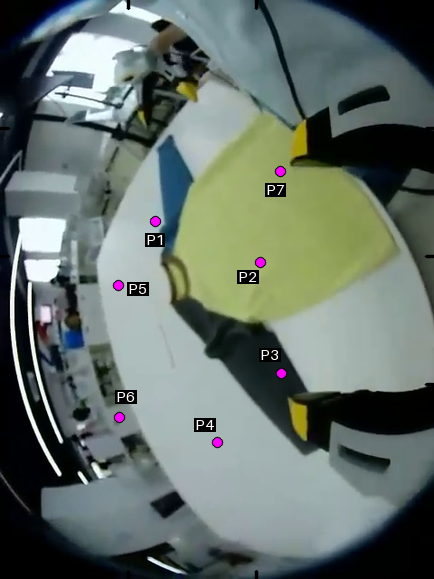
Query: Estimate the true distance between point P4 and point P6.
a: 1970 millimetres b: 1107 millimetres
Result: a
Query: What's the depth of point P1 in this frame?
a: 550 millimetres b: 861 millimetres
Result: a
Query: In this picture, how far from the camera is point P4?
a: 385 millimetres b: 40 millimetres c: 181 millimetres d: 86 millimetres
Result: a
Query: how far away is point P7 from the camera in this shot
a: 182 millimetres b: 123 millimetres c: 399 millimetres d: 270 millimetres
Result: d
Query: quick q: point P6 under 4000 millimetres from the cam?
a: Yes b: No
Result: a
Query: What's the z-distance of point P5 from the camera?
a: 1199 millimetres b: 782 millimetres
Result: b
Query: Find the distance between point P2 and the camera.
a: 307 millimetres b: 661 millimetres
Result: a
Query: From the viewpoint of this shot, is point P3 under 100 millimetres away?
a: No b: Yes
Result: a
